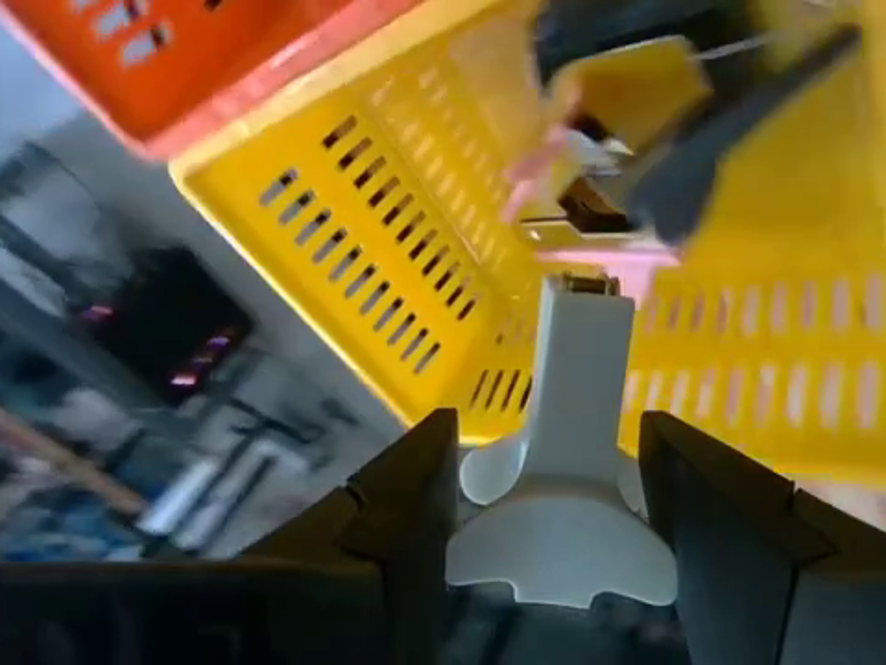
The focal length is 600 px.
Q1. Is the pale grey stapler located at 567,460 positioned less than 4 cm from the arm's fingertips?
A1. yes

